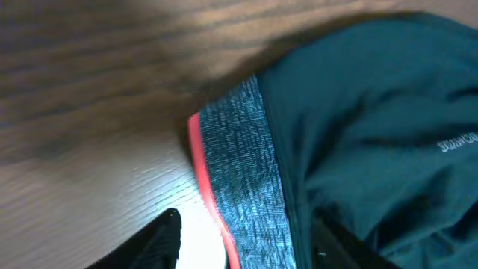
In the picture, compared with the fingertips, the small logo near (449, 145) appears higher.
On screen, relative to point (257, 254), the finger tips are higher.
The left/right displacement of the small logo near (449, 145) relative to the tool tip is 16.3 cm right.
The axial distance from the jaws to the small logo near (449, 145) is 9.4 cm.
